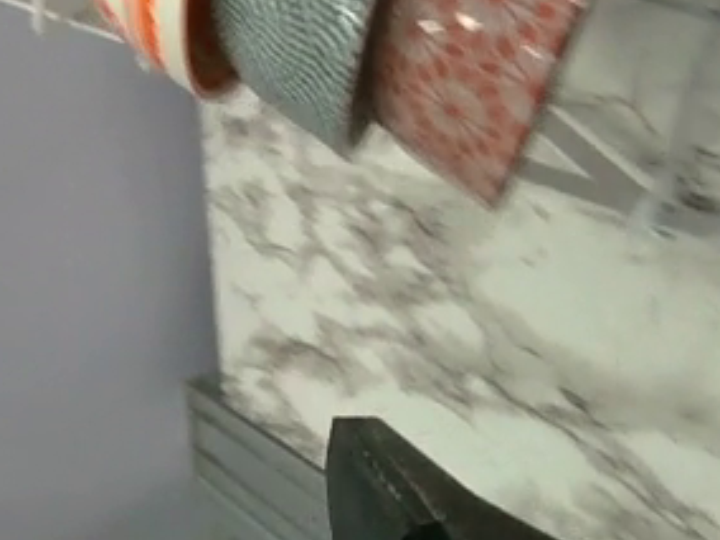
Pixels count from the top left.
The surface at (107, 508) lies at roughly 63.4 cm from the camera.
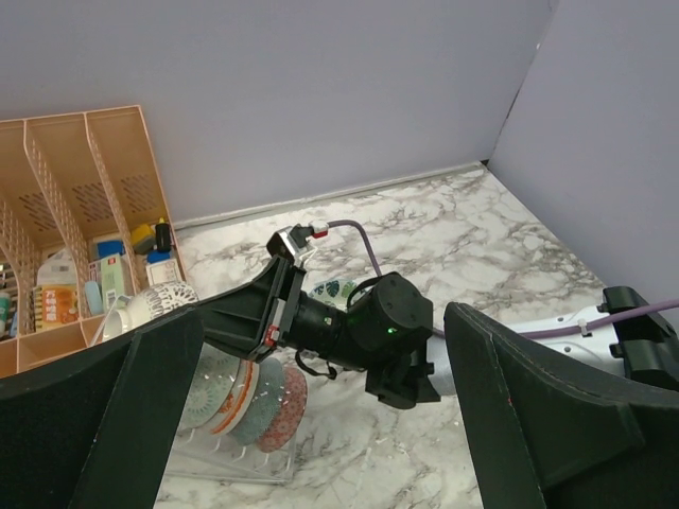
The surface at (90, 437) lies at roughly 8.4 cm from the camera.
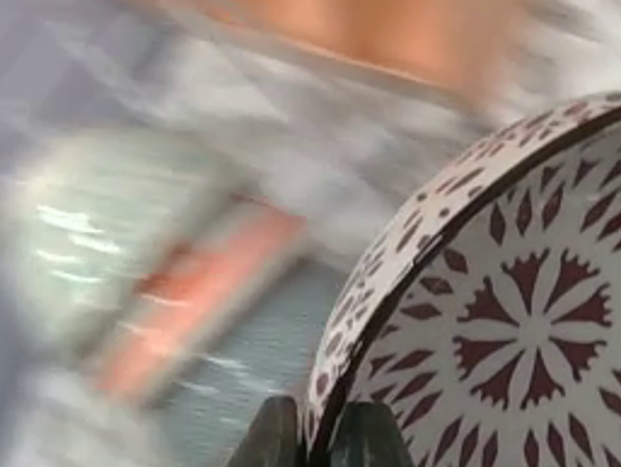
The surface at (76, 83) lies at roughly 70.3 cm from the camera.
